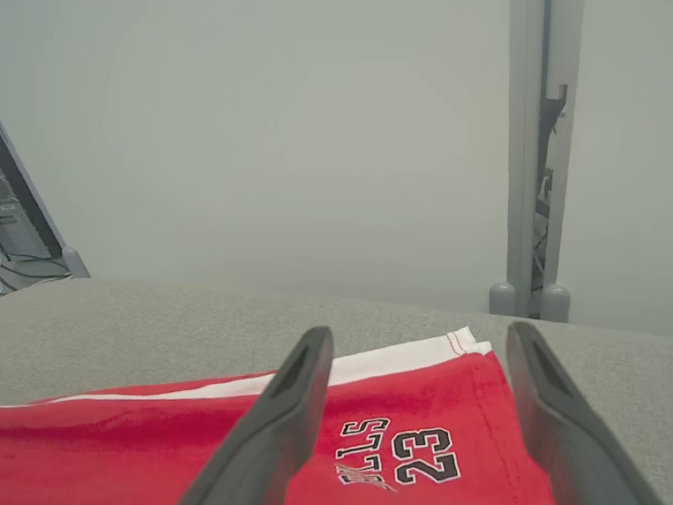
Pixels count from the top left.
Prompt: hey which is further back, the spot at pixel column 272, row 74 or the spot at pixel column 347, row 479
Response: The spot at pixel column 272, row 74.

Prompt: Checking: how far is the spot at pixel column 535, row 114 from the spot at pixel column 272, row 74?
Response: 35.4 cm.

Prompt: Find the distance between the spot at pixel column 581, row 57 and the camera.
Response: 45.5 cm.

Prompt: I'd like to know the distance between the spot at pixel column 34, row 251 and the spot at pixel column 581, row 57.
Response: 160.8 cm.

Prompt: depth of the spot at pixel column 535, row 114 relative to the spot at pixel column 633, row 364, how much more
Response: 24.6 cm.

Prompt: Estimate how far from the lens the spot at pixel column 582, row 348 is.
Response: 28.4 cm.

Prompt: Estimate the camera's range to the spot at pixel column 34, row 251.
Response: 151.6 cm.

